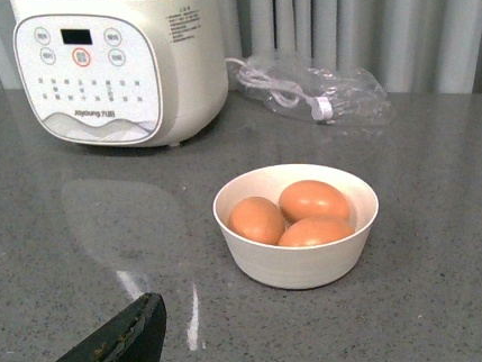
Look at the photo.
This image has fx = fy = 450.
(1) Is the top egg at 305,199 still farther away than 400 millimeters along the line the tool tip is pointing? (Y/N)
Solution: N.
(2) sideways offset the white bowl at 294,268 vs gripper
Measure in mm.
Solution: Left: 13 millimeters.
(3) Determine the axial distance between the fingertips and the white bowl at 294,268. Measure in mm.
Solution: Approximately 157 millimeters.
(4) Could you tell me how far to the left or right the top egg at 305,199 is from the fingers in mm?
Solution: Left: 7 millimeters.
